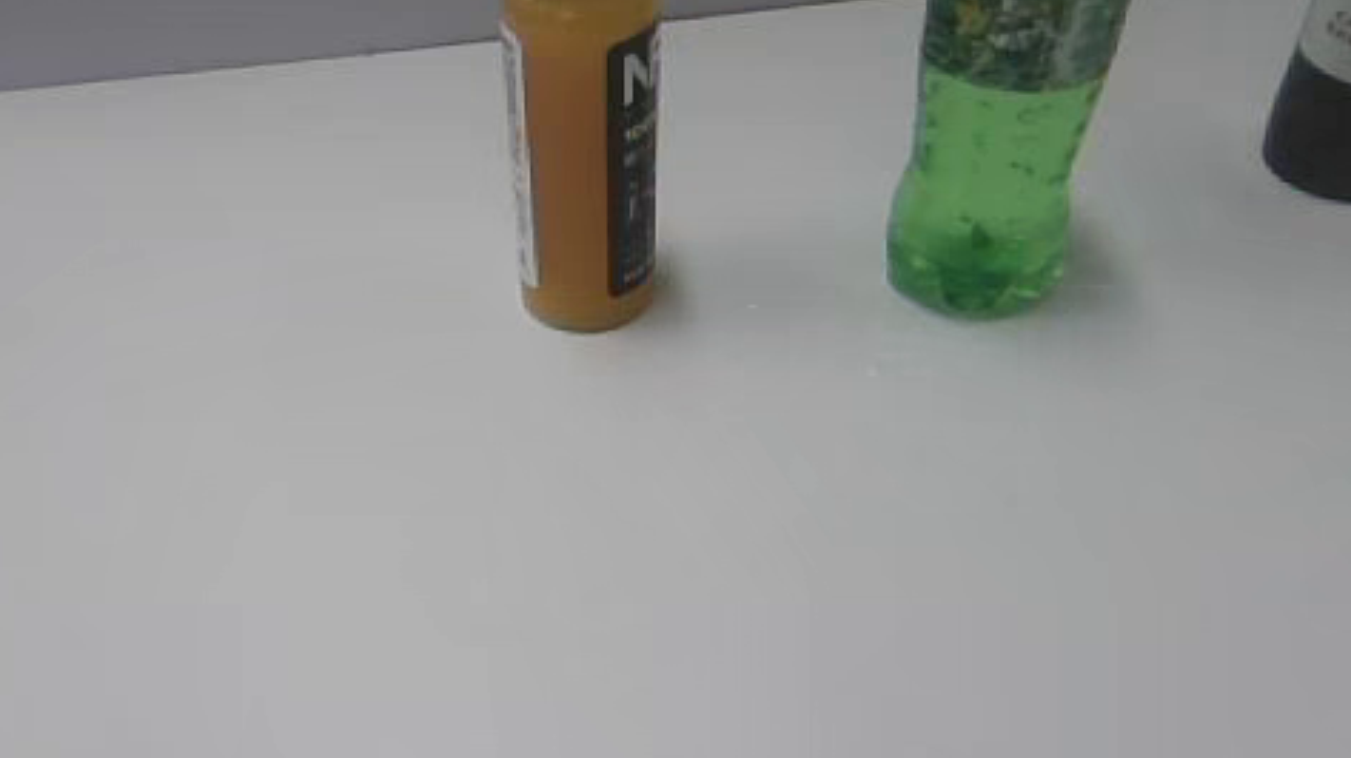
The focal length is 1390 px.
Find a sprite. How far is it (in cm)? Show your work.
Pixel: (1010, 106)
Opposite edges: (918, 69), (1095, 103)
Apparent size = √((1095 - 918)² + (103 - 69)²) = 180 px
Physical size ≈ 5.1 cm
Distance from the camera = focal length × physical size / apparent size = 1390 × 5.1 / 180 = 39.4 cm
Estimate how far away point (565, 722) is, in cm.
37.1
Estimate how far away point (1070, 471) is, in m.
0.424
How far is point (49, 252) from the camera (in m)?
0.523
